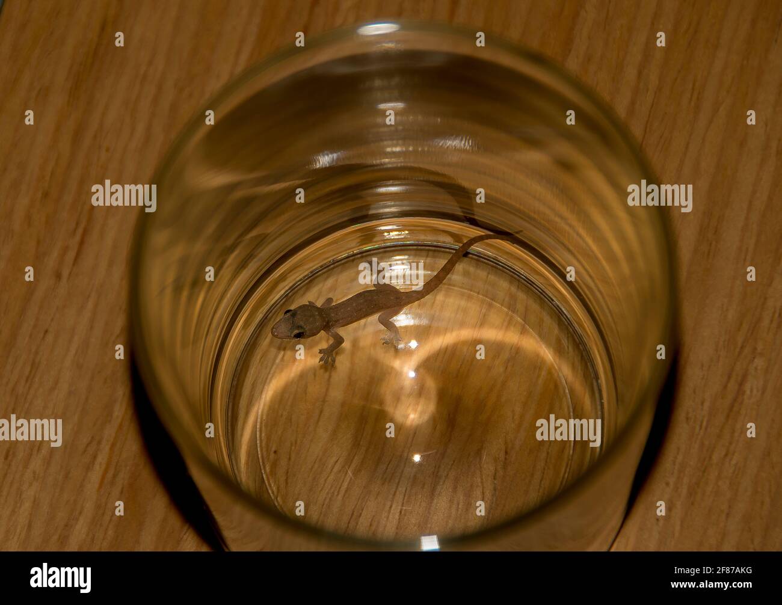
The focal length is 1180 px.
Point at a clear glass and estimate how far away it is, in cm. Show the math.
Location: (455, 338)
Edge pixels: (205, 108), (623, 506)
Size in pixels = √((623 - 205)² + (506 - 108)²) = 577 px
True size ≈ 8.7 cm
Distance = focal length · true size / size in pixels = 1180 · 8.7 / 577 = 17.8 cm
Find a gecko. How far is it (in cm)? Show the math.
Location: (363, 309)
Edge pixels: (276, 337), (515, 239)
Size in pixels = √((515 - 276)² + (337 - 239)²) = 258 px
True size ≈ 4.3 cm
Distance = focal length · true size / size in pixels = 1180 · 4.3 / 258 = 19.7 cm
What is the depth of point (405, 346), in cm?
18.9
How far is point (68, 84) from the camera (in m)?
0.192
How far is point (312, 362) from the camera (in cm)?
18.9
